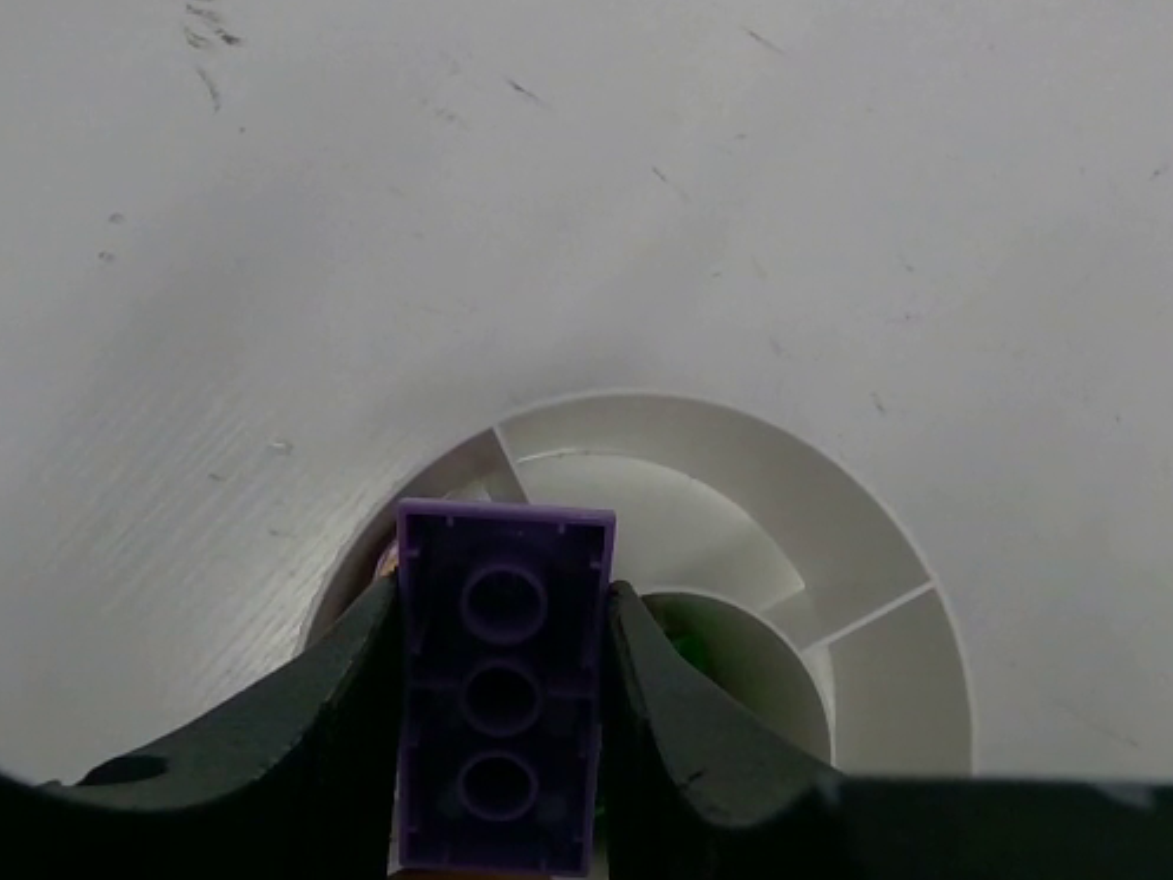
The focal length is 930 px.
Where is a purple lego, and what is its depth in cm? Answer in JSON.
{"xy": [503, 579], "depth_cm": 13.6}
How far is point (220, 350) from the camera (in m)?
0.287
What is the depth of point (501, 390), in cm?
29.5
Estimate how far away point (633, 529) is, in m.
0.273
